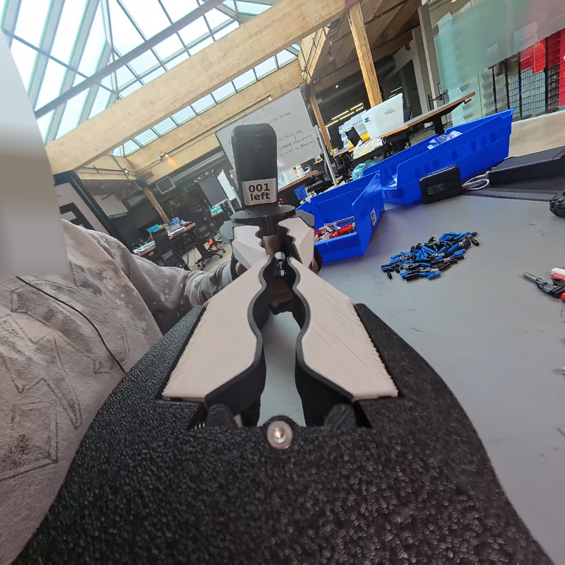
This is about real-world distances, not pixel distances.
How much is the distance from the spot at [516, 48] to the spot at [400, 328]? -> Approximately 5.8 m
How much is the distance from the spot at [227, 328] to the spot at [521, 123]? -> Approximately 5.7 m
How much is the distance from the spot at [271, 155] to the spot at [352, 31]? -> Approximately 6.0 m
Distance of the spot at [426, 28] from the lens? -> Approximately 4.6 m
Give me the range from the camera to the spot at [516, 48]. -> Approximately 3.5 m
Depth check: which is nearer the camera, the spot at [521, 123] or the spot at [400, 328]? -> The spot at [400, 328]
